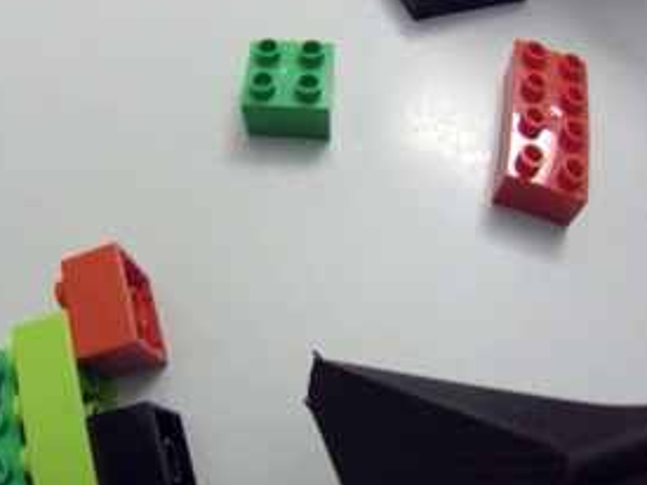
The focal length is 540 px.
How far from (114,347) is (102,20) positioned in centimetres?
17.1

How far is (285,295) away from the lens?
172 mm

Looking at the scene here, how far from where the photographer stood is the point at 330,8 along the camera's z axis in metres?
0.223

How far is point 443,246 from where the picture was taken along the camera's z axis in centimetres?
17.8

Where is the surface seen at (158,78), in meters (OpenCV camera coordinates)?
(-0.066, -0.069, 0.209)

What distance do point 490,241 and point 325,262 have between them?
0.190 ft

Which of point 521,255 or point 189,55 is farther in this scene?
point 189,55

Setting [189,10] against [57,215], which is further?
[189,10]

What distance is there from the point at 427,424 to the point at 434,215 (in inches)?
4.53

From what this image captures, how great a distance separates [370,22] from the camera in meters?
0.219

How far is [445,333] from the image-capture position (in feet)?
0.547

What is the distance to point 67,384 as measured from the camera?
0.423 feet

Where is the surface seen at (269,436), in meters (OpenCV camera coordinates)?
(-0.014, 0.058, 0.154)

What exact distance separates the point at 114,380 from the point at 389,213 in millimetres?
107

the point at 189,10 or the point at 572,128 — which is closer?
the point at 572,128

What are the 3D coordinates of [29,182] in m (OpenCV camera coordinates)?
(-0.117, -0.025, 0.190)

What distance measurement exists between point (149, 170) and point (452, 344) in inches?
4.90

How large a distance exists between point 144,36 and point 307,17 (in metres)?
0.074

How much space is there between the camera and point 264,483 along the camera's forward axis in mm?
149

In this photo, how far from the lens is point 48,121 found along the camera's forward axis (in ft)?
0.663

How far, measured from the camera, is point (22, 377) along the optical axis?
0.129 m

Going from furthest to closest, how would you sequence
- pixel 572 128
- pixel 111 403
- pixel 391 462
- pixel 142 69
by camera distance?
pixel 142 69 > pixel 572 128 > pixel 111 403 > pixel 391 462

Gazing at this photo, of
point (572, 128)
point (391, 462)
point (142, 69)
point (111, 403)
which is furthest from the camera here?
point (142, 69)
